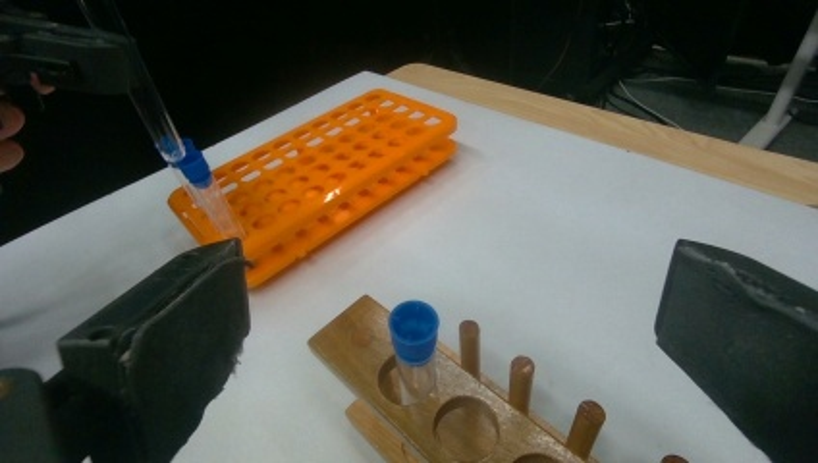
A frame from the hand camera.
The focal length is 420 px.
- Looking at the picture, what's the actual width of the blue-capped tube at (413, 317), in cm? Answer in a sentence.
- The breadth of the blue-capped tube at (413, 317) is about 1.3 cm.
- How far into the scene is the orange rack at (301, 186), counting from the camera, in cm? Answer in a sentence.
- Relative to the camera, the orange rack at (301, 186) sits at a depth of 34.3 cm.
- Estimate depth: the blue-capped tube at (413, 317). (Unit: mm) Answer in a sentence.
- The blue-capped tube at (413, 317) sits 138 mm from the camera.
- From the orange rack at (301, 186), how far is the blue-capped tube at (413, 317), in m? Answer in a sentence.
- The Euclidean distance from the orange rack at (301, 186) to the blue-capped tube at (413, 317) measures 0.232 m.
